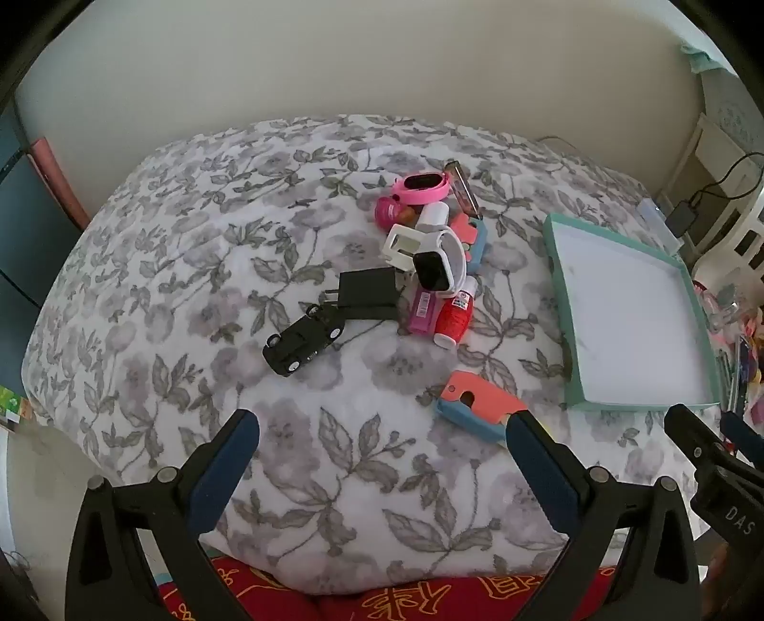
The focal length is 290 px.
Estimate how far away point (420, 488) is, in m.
0.20
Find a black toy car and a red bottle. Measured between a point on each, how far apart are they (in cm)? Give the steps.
Black toy car: pixel (287, 350), depth ≈ 22.9 cm
Red bottle: pixel (454, 315), depth ≈ 24.8 cm
Gap in the image plane ≈ 14.2 cm
Depth gap = 24.8 − 22.9 = 1.9 cm
Total distance = √(gap in the image plane² + depth gap²) = √(14.2² + 1.9²) = 14.3 cm
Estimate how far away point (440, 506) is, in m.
0.20
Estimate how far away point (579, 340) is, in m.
0.25
